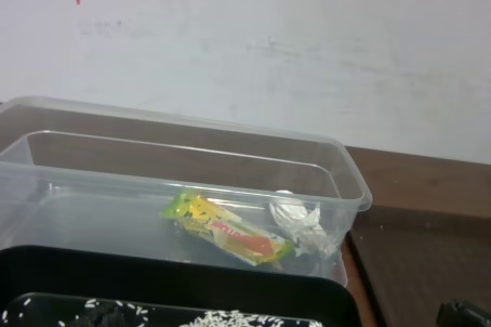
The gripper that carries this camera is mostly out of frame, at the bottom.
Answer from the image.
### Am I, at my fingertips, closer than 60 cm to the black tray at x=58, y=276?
yes

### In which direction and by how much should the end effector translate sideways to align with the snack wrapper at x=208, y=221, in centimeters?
left by 5.4 cm

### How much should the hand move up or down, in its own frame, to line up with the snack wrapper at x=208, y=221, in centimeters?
down by 6.4 cm

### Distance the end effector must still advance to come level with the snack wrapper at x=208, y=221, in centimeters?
16.3 cm

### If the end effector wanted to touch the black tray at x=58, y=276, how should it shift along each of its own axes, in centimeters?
left by 16.6 cm, down by 9.9 cm, forward by 13.8 cm

